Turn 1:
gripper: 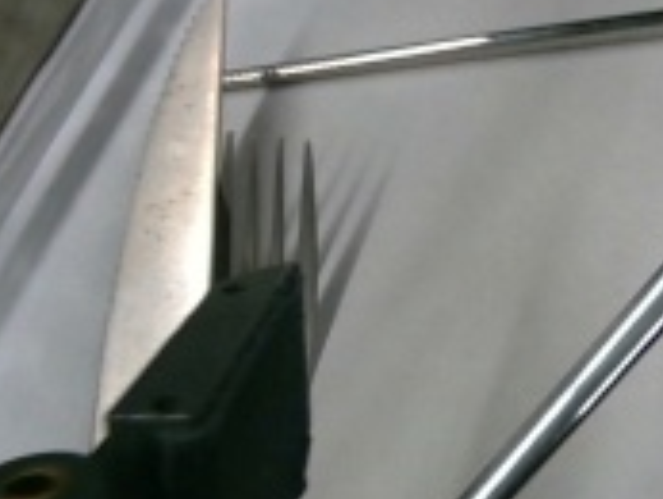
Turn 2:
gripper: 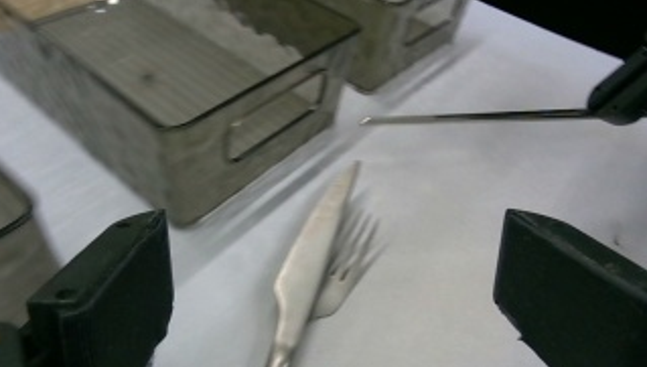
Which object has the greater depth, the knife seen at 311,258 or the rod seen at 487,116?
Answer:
the rod
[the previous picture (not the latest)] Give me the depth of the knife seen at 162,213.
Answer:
167mm
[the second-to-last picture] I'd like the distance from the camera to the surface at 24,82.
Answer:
209mm
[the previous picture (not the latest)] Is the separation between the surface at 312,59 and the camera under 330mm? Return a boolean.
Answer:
true
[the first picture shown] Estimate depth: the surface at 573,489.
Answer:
152mm
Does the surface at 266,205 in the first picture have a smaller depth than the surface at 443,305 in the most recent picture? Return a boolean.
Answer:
true
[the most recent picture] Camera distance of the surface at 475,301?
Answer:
246mm
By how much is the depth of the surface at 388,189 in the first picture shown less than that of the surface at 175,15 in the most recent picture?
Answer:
208mm
